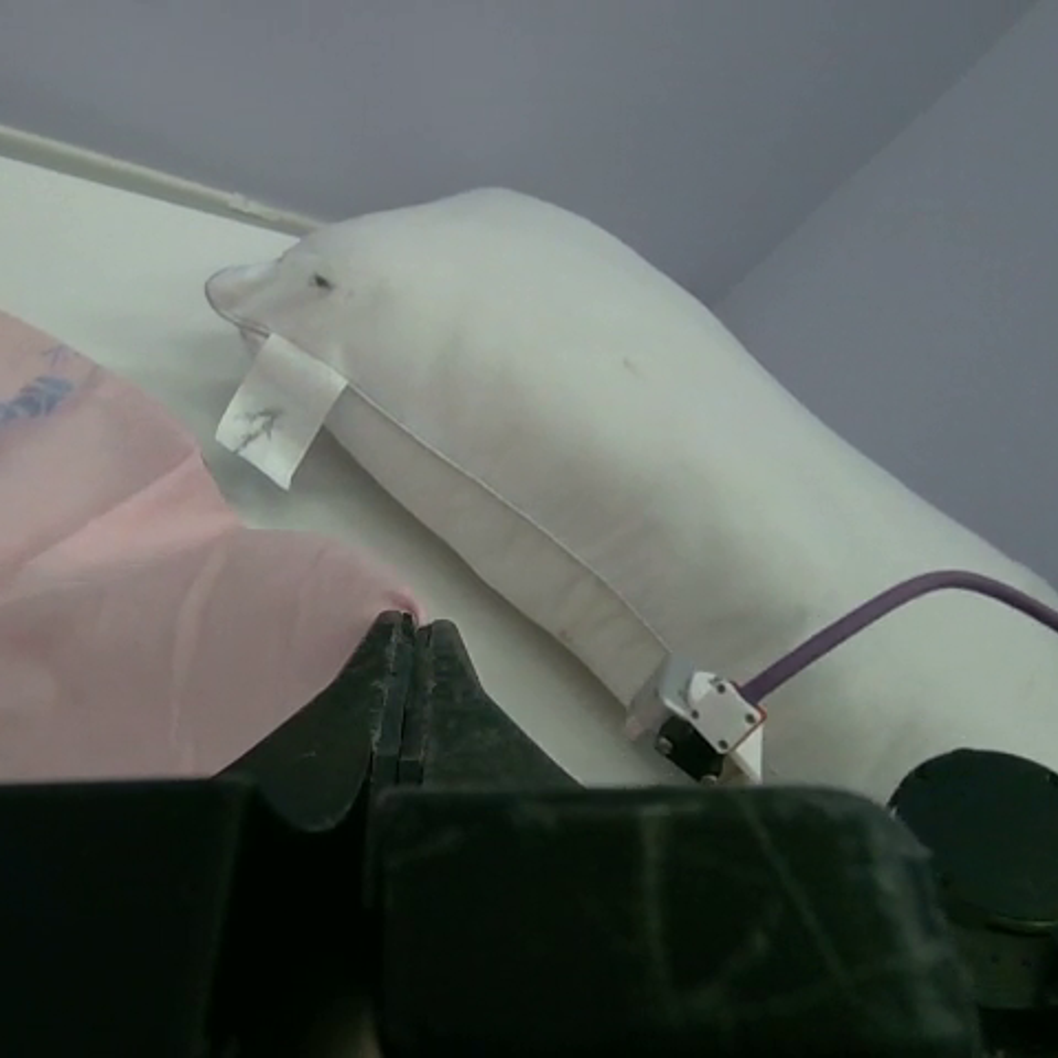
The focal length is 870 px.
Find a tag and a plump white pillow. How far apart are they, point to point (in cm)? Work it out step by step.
Tag: at (285, 397), depth ≈ 46.0 cm
Plump white pillow: at (545, 397), depth ≈ 44.7 cm
Difference in the image plane ≈ 13.7 cm
Depth difference = 46.0 - 44.7 = 1.3 cm
Straight-line distance = √(difference in the image plane² + depth difference²) = √(13.7² + 1.3²) = 13.8 cm
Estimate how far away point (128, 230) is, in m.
0.562
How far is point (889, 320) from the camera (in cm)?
82.7
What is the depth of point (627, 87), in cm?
68.2
